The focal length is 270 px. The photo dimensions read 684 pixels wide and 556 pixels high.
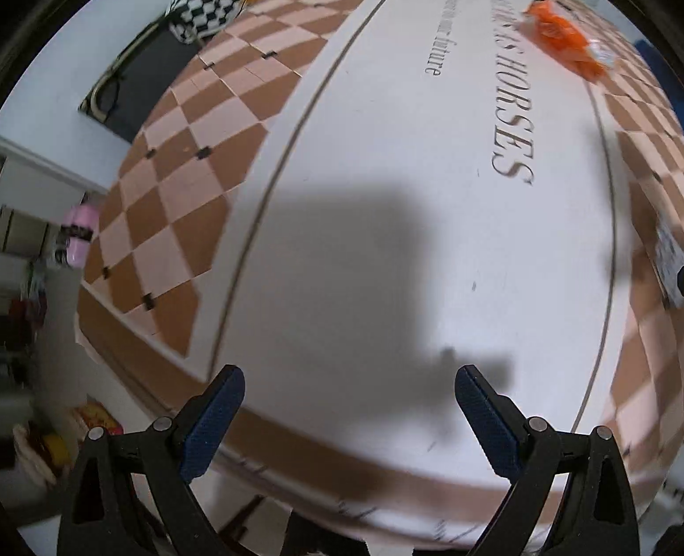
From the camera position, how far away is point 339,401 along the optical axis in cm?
12.6

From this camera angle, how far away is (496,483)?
3.89 inches

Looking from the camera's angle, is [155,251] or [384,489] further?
[155,251]

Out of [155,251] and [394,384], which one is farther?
[155,251]

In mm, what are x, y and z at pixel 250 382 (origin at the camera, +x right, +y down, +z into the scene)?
(-51, 58, 136)

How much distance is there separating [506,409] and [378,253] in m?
0.094

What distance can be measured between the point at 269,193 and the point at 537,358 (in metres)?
0.180

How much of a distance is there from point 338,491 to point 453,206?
172mm

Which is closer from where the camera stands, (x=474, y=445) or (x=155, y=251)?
(x=474, y=445)

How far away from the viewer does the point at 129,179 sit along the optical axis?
18.8 centimetres

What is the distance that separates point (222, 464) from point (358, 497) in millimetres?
89

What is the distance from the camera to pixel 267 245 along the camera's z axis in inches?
5.85

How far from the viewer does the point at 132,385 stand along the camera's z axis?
0.154m

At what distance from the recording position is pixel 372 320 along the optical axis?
0.131 meters

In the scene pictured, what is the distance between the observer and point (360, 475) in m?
0.116

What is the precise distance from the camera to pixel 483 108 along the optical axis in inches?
5.51

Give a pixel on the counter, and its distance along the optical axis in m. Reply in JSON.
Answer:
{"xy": [345, 236], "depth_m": 0.141}

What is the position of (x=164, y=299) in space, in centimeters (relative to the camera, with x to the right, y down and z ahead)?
(-12.5, 1.4, 16.0)
